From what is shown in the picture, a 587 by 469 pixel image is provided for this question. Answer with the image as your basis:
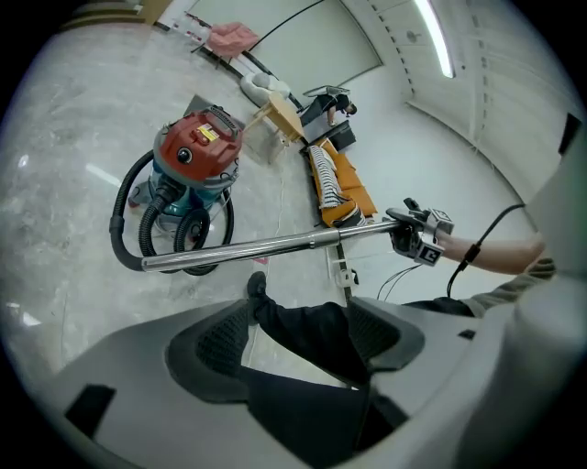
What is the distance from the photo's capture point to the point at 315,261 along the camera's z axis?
1387 mm

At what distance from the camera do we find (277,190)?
1316 millimetres

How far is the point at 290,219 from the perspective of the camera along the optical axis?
130.1 centimetres

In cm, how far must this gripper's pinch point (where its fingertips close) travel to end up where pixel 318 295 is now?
124.0

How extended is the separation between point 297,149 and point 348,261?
85.34 inches

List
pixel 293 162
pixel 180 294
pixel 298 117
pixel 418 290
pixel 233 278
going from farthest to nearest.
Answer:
pixel 293 162, pixel 298 117, pixel 418 290, pixel 233 278, pixel 180 294

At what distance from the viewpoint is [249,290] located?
2.216 feet

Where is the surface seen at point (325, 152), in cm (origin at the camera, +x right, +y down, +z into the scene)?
(48.7, -138.1, 211.7)

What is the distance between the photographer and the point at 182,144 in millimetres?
261

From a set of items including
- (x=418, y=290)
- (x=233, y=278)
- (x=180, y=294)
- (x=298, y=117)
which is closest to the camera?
(x=180, y=294)

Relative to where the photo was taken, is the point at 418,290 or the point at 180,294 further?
the point at 418,290

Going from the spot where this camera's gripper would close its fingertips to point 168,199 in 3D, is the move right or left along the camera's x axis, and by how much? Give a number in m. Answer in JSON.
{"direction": "left", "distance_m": 0.383}

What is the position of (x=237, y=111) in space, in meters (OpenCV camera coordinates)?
(-0.697, -1.456, 1.244)

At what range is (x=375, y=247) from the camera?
65.53 inches

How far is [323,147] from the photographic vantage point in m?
2.155

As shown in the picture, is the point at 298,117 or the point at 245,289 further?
the point at 298,117

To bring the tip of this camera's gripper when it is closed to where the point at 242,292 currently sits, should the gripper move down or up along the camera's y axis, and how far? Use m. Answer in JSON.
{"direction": "down", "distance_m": 0.257}

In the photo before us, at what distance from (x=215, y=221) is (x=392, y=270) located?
182.0cm

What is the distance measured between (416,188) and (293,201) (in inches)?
67.51

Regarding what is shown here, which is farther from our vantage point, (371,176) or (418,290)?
(371,176)

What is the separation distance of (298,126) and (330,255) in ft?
4.971

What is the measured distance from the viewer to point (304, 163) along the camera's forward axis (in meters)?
2.372

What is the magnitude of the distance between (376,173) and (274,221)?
1940mm

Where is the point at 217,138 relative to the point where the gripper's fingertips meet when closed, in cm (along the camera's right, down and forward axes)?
(-24.4, -34.2, 22.7)

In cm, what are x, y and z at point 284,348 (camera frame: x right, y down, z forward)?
(-7.1, 71.2, 71.6)

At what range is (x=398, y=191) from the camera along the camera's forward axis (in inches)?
65.60

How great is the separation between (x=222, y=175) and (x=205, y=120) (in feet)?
0.618
